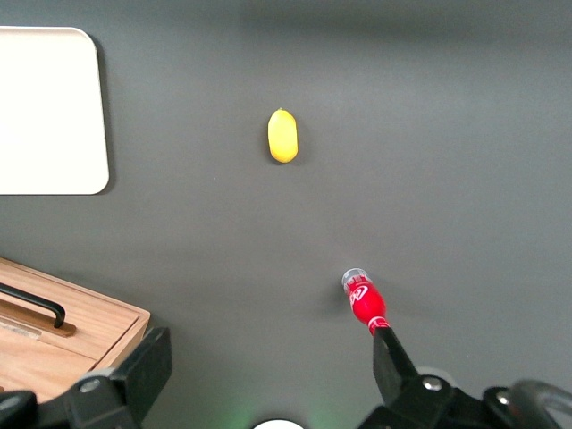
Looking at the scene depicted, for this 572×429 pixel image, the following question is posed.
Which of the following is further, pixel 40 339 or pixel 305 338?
pixel 305 338

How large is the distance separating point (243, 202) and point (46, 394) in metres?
0.37

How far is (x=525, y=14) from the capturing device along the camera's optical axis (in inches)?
22.27

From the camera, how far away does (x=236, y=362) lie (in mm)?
666

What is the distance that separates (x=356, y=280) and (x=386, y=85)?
33.6cm

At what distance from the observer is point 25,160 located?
57.9cm

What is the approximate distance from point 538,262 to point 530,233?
61 millimetres

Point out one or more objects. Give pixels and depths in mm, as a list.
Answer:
- bottle (365,302): 518 mm

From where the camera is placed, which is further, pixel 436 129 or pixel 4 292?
pixel 436 129

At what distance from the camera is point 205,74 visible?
56.5cm

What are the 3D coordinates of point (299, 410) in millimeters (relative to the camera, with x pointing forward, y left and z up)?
(691, -20, -395)

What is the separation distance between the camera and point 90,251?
0.61 m

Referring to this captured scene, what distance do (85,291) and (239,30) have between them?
528 mm

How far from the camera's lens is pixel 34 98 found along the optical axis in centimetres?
56.2

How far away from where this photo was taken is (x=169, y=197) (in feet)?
1.97

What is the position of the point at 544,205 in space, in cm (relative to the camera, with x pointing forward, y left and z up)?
(62.7, -46.9, 1.8)

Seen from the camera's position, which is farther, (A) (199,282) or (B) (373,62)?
(A) (199,282)

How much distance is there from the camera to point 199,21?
550 mm
